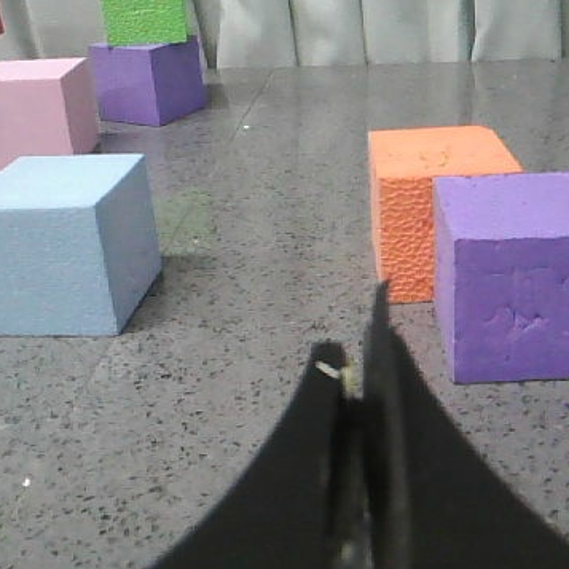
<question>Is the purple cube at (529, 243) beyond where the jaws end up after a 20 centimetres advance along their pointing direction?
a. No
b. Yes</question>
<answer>a.</answer>
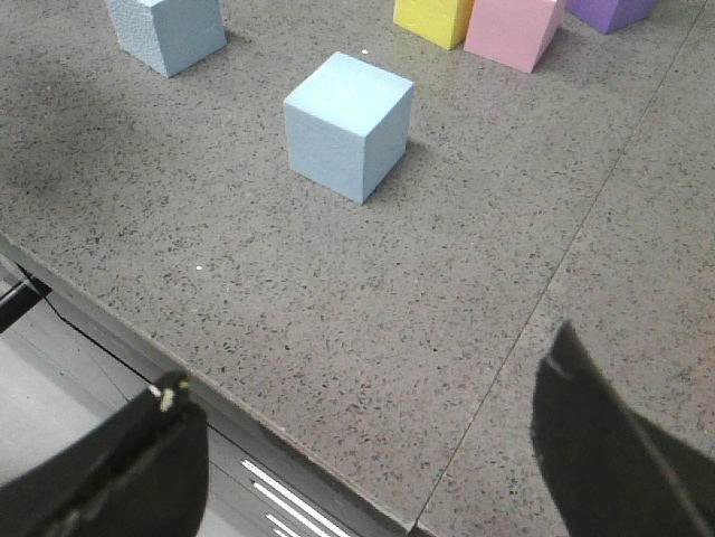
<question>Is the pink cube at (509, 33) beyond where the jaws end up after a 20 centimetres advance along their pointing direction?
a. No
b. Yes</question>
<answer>b.</answer>
